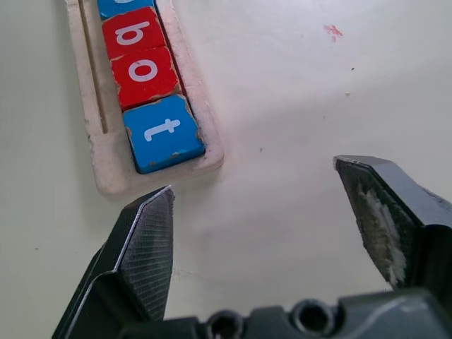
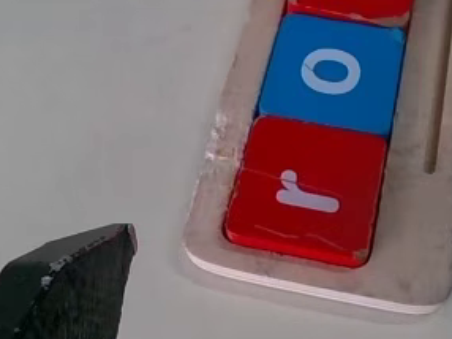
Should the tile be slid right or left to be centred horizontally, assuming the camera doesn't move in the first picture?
Right
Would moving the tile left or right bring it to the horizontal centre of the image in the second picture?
Left
